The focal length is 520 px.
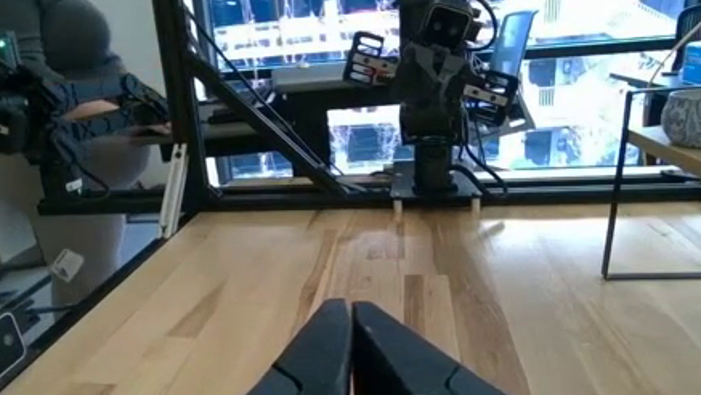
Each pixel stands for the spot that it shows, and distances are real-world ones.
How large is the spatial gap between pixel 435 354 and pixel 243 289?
1.595 ft

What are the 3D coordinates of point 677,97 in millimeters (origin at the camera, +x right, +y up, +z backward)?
(239, 73, -405)

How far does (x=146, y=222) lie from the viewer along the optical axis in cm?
79.1

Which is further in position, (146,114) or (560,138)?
(560,138)

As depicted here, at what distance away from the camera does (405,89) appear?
59.3cm

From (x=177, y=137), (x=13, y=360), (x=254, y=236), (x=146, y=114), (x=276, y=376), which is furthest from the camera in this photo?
(x=146, y=114)

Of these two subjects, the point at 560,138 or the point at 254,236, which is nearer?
the point at 254,236

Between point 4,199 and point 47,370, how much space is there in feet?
9.896

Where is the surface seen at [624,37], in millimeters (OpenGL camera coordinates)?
(1829, 1063, -3707)

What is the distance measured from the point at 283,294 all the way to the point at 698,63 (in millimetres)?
2358

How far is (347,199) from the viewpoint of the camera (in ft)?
2.581

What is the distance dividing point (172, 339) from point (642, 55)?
13.137ft

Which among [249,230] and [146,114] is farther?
[146,114]

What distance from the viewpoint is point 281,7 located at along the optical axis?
11.971 ft

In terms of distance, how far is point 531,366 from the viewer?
400mm

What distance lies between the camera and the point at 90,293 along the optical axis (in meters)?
0.572

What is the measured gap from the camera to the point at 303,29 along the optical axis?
3655mm

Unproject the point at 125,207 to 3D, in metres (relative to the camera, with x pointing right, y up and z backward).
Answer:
(-0.373, -0.017, -0.834)

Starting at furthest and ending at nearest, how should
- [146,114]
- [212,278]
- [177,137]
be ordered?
[146,114] → [177,137] → [212,278]

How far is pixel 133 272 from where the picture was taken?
59.5 cm

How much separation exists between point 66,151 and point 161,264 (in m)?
0.351

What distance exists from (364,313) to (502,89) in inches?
21.18

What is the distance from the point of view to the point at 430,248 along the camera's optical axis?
62.4 cm
